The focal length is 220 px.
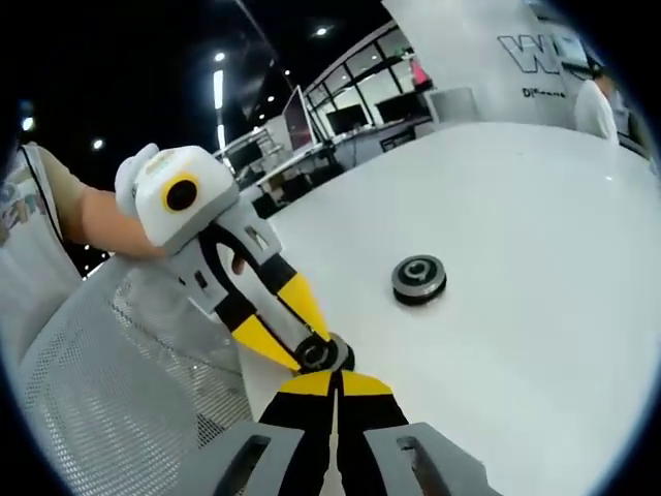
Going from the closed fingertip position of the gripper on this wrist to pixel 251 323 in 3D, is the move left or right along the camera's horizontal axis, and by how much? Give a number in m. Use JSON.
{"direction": "left", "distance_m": 0.056}

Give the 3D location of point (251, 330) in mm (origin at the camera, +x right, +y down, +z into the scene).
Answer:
(-51, 42, 126)

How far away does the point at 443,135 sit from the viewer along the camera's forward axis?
2.088 ft

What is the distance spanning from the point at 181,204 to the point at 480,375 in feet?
0.699

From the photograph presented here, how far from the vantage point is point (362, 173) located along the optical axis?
554 mm

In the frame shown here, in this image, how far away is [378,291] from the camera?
0.186 meters

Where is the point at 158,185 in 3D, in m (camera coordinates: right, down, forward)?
(-0.108, -0.048, 0.097)

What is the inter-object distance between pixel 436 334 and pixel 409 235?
0.433ft

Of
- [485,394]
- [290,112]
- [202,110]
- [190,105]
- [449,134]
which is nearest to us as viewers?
[485,394]

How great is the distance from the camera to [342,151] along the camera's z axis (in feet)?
6.954

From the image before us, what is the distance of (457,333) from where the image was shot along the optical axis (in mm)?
122

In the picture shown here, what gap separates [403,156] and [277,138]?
4318 mm

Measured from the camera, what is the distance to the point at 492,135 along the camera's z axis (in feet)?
1.501

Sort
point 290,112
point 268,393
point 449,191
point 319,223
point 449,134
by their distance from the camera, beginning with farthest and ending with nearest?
1. point 290,112
2. point 449,134
3. point 319,223
4. point 449,191
5. point 268,393

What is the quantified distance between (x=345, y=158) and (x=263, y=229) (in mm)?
2274

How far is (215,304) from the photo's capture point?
0.130 metres

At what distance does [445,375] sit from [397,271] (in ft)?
0.290

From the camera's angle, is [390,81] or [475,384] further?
[390,81]

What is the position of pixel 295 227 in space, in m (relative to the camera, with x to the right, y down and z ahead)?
(-0.071, -0.067, 0.410)

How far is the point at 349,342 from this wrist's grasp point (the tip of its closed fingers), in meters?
0.032

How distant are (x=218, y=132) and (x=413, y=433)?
4.839 meters

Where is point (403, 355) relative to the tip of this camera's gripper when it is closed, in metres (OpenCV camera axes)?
(0.041, -0.001, 0.003)

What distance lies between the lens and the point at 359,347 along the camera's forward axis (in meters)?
0.148

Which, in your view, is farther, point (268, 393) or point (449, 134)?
point (449, 134)

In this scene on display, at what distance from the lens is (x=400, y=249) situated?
22.0 centimetres

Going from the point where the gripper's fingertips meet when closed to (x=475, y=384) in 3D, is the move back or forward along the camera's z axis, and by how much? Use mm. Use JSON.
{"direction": "back", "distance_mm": 36}

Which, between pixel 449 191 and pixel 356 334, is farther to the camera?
pixel 449 191
